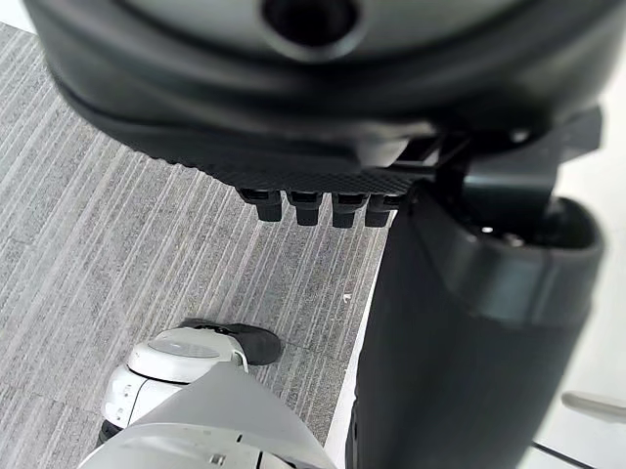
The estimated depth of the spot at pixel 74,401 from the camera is 527 mm.
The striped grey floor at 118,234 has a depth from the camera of 582 mm.
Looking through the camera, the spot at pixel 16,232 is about 552 mm away.
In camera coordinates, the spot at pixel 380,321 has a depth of 63 mm.
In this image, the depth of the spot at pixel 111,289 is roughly 563 mm.
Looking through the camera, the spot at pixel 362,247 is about 647 mm away.
